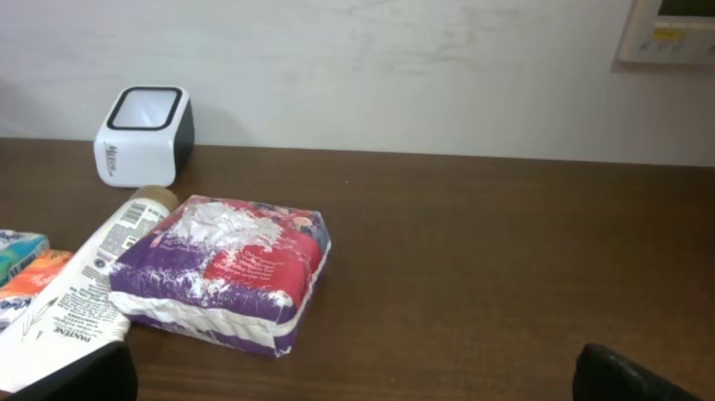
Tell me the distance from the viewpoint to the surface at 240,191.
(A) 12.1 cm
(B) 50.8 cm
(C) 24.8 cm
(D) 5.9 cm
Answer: B
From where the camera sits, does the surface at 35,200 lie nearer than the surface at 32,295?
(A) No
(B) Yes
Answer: A
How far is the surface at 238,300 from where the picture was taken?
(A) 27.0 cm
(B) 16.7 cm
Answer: A
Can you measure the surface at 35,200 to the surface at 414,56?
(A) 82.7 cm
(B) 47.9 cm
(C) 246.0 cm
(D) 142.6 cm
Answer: B
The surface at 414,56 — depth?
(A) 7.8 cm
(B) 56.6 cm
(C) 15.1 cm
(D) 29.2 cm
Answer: B
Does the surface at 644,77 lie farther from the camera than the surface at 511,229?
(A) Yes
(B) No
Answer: A
